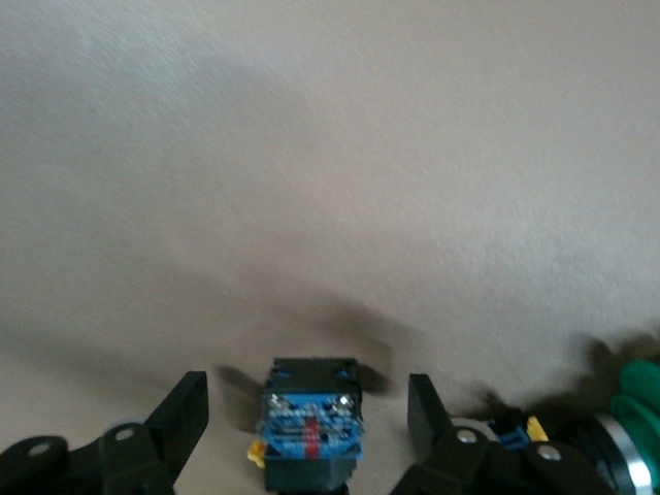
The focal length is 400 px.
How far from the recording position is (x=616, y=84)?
13.8cm

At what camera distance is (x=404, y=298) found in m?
0.152

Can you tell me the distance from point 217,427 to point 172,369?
0.098 ft

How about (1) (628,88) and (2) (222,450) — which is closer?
(1) (628,88)

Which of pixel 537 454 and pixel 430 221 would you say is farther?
pixel 430 221

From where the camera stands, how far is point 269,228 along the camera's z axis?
0.481ft

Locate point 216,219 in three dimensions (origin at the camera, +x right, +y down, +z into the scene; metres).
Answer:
(-0.043, -0.012, 0.146)

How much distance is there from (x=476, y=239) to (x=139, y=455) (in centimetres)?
12.6

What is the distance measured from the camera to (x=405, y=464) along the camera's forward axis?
0.166 m

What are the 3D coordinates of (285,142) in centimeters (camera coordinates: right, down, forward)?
(-1.7, -3.9, 14.1)

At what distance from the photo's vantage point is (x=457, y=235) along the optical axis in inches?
5.82

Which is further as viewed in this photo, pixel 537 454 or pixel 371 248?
pixel 371 248

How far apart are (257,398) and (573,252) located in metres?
0.135

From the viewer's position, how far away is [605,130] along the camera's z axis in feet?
0.463

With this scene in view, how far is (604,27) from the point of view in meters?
0.135

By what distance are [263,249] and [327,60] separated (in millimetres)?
70

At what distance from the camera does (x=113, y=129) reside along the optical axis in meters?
0.140

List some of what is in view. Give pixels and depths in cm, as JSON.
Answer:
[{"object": "loose red button", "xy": [310, 431], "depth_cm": 13.2}]
